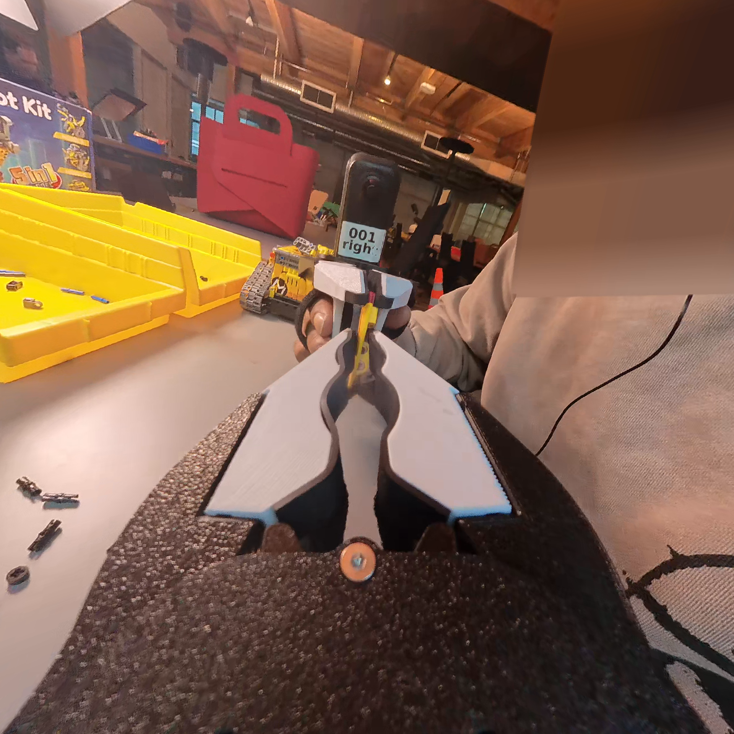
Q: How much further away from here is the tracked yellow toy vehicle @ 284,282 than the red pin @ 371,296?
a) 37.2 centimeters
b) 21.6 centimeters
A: a
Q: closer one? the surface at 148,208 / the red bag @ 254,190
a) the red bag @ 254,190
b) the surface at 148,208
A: b
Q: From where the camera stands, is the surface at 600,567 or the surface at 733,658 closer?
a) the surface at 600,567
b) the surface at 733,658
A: a
